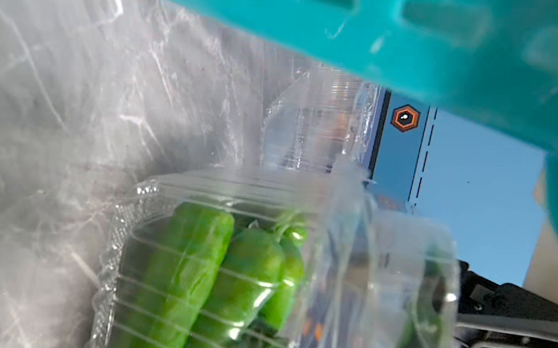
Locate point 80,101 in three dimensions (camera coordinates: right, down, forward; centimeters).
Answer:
(-5.0, -1.8, 9.7)

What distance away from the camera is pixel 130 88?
11.9cm

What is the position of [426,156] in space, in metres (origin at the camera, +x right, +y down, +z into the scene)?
(0.247, -0.027, 0.846)

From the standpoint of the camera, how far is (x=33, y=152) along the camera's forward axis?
0.275 feet

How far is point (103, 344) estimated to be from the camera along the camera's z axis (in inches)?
4.75

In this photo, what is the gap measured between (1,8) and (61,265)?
62 millimetres

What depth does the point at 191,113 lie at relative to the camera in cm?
16.6

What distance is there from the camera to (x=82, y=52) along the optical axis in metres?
0.095

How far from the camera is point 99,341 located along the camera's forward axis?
121 millimetres

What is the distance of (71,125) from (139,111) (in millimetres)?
32

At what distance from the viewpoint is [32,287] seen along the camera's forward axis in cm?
9.1

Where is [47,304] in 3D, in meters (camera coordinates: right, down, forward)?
(-0.061, 0.033, 0.097)

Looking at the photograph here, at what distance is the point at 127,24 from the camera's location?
0.367 ft

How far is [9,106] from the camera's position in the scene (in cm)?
7.5

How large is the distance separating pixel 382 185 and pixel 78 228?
2.554ft
